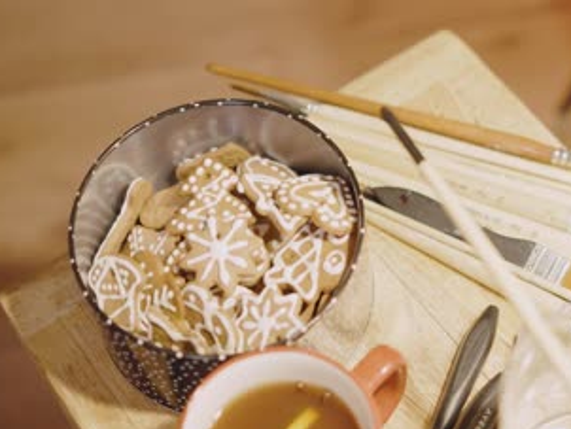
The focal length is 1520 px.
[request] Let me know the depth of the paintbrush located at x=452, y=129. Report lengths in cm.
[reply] 95
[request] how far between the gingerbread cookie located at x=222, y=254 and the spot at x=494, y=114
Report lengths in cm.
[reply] 24
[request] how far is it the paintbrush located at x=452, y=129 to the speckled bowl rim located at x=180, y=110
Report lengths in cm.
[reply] 18
